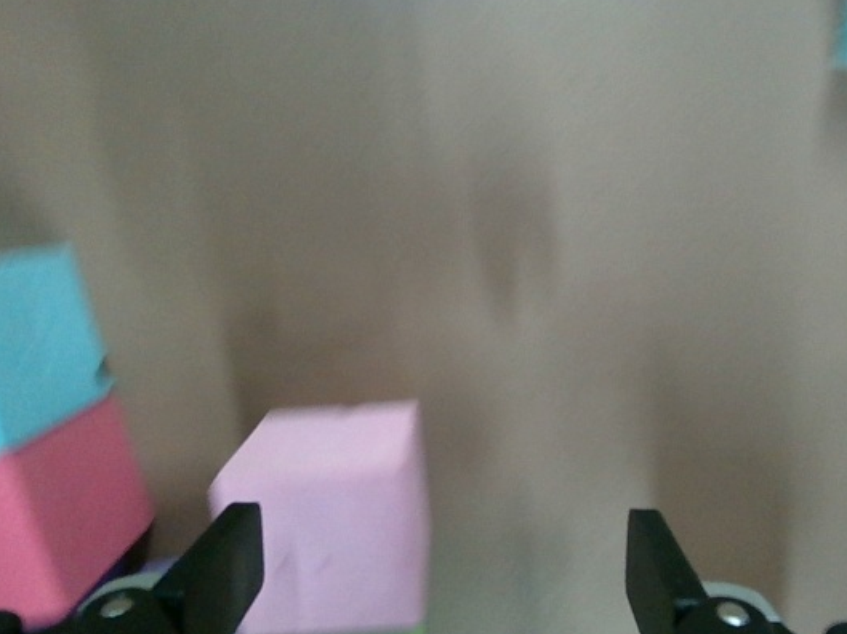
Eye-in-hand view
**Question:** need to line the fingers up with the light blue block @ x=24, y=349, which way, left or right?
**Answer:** left

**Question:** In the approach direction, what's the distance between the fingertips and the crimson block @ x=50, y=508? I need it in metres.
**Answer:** roughly 0.042 metres

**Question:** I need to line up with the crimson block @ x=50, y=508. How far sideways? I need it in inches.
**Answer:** left by 5.4 inches

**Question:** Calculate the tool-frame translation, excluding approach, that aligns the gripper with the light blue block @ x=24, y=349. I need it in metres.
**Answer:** left by 0.145 metres, up by 0.044 metres

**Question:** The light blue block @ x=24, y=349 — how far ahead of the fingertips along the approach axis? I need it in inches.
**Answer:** roughly 1.8 inches

